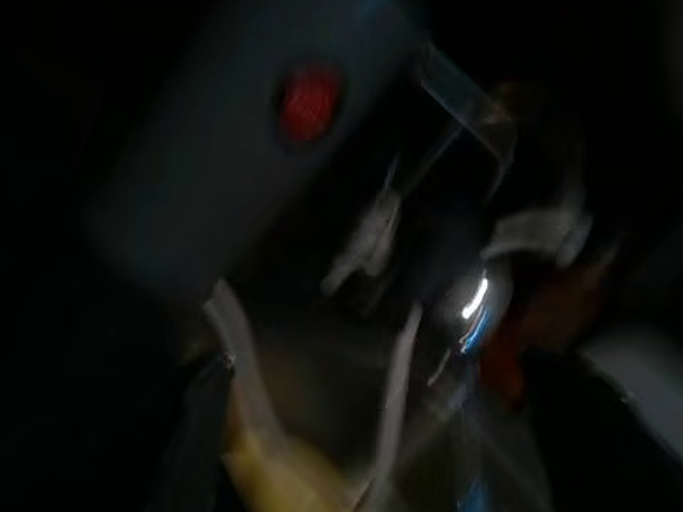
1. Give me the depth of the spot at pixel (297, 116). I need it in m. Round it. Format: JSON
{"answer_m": 0.33}
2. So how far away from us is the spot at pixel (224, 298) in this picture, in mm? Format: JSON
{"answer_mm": 445}
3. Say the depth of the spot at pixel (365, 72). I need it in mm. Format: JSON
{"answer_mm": 341}
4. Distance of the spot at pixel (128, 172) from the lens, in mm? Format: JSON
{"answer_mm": 337}
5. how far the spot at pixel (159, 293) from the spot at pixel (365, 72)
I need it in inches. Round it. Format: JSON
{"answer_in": 8}
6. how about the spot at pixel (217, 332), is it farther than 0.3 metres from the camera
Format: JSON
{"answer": true}
